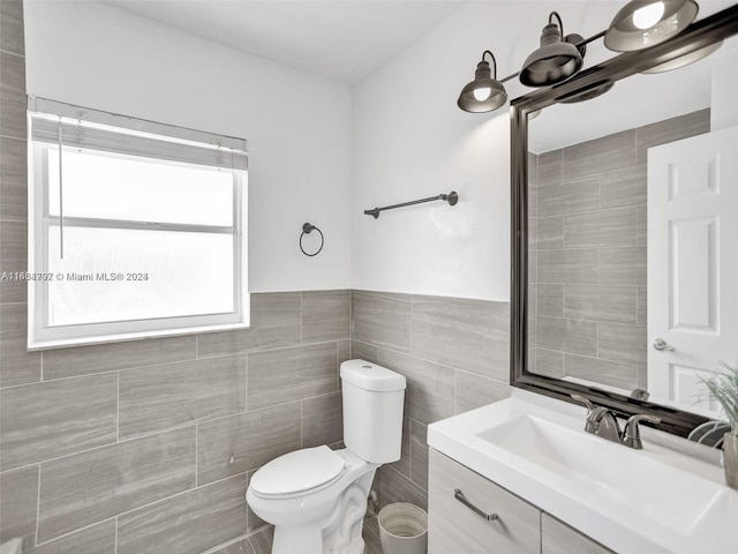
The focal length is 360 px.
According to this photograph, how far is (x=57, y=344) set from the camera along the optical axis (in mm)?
1465

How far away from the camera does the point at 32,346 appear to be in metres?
1.42

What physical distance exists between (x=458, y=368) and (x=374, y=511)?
1132 mm

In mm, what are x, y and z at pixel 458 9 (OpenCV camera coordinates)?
(396, -1183, 1603)

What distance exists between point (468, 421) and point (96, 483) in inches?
62.4

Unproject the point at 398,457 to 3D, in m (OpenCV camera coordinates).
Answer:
(0.15, 0.90, 1.81)

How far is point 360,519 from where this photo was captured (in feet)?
5.95

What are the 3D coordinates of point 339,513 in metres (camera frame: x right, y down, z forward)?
(-0.14, 1.12, 1.71)

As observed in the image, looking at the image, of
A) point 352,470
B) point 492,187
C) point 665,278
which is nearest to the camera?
point 665,278

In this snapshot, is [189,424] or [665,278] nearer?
[665,278]

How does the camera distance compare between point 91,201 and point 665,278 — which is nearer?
point 665,278

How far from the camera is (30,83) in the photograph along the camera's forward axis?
1.43 meters

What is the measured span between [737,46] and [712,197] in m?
0.37

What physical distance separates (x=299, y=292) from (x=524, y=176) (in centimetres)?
132

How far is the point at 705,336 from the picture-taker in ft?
3.10

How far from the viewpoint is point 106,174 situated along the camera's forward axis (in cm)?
165

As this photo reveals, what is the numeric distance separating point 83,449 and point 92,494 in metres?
0.20

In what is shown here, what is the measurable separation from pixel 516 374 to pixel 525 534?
590 mm

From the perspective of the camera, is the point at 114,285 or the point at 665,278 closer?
the point at 665,278

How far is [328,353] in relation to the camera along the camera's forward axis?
2.18 m

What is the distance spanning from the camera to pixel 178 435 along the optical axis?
1.73 meters

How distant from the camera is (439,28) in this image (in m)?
1.70

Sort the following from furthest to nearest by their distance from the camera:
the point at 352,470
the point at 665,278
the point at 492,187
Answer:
the point at 352,470 → the point at 492,187 → the point at 665,278
